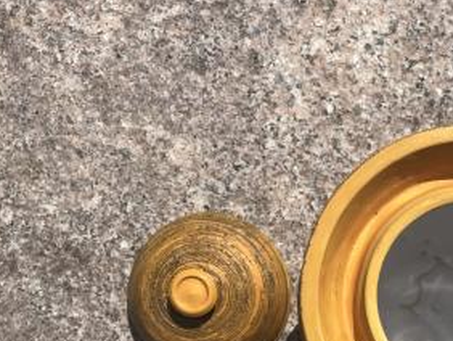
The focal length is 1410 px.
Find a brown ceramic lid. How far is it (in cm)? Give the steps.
Pixel: (209, 293)
Edge pixels: (135, 261), (283, 325)
Size in the image = √((283 − 135)² + (325 − 261)²) = 161 px
Physical size ≈ 9.5 cm
Depth = focal length × physical size / size in the image = 1410 × 9.5 / 161 = 83.2 cm
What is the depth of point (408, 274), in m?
0.724
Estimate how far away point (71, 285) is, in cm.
88.3
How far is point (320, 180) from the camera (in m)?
0.880
